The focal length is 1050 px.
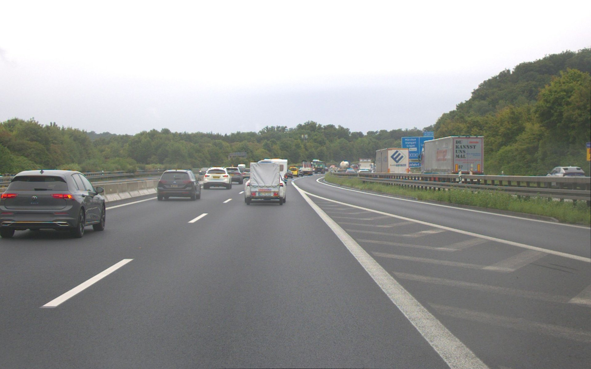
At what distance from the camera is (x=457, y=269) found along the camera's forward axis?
16060 mm

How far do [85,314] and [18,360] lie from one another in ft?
8.59

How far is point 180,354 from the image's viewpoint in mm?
8633

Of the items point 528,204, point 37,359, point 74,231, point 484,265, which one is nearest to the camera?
point 37,359

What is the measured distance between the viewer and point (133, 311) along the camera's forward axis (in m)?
11.1

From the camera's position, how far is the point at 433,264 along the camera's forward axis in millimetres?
16640

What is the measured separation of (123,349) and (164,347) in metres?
0.34

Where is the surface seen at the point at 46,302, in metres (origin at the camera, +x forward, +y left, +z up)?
(11.83, 2.77, -1.36)

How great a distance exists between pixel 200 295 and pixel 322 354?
13.7 feet

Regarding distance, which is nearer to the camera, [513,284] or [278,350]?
[278,350]

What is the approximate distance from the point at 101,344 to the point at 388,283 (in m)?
5.74

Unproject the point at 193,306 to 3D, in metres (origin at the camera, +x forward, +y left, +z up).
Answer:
(11.52, 1.09, -1.36)

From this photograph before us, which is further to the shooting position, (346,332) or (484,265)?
(484,265)

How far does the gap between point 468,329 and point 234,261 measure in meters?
7.76

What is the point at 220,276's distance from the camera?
583 inches

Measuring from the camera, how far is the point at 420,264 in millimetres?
16715

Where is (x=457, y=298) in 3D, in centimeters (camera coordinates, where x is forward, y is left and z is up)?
(1242, -193, -137)

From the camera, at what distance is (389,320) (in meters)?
10.6

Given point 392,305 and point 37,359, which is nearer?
point 37,359

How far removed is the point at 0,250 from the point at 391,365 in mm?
12262

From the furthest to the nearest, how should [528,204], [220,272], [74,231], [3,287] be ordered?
[528,204]
[74,231]
[220,272]
[3,287]

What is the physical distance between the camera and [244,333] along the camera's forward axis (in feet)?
31.6

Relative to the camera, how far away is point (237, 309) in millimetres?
11280
